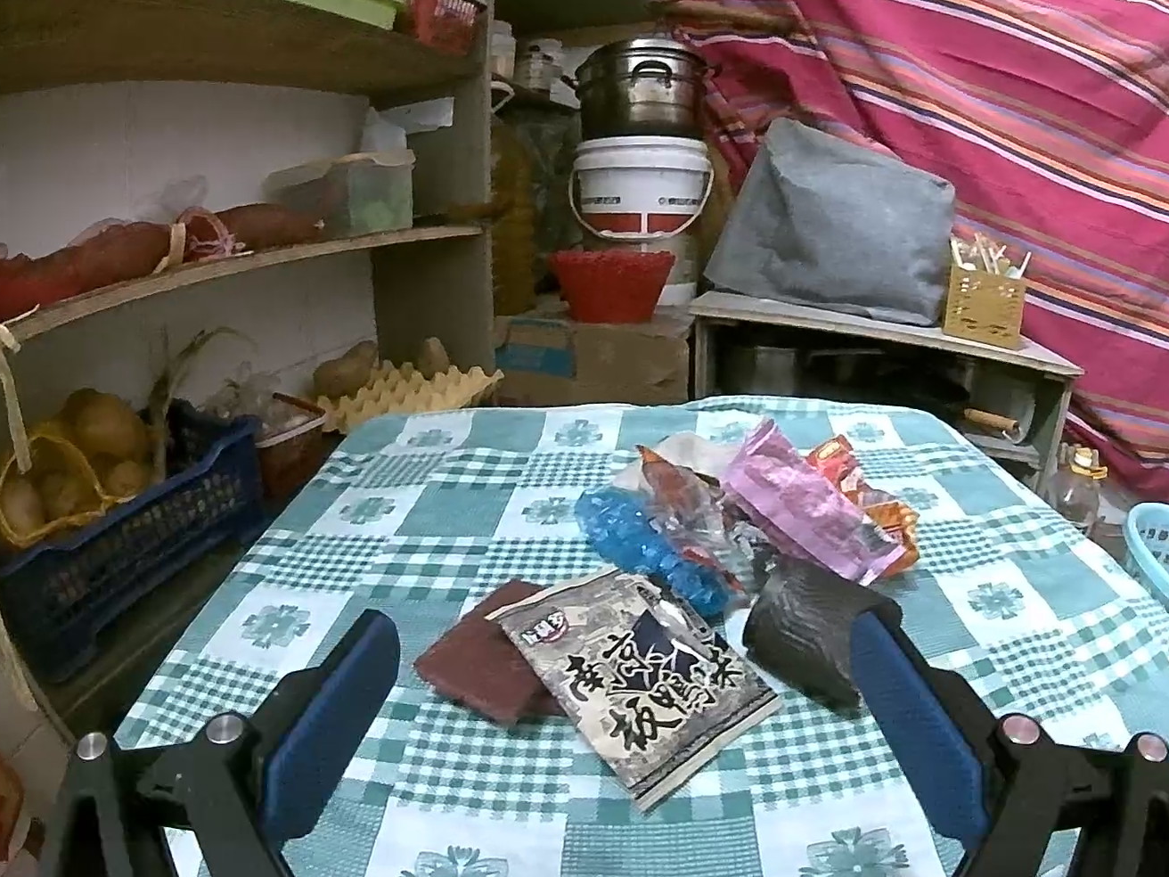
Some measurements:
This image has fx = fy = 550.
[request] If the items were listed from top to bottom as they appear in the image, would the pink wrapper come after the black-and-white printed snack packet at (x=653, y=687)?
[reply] No.
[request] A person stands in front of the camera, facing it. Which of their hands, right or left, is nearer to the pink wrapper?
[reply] Left.
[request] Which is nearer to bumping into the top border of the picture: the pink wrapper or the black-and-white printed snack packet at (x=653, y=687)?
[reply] The pink wrapper.
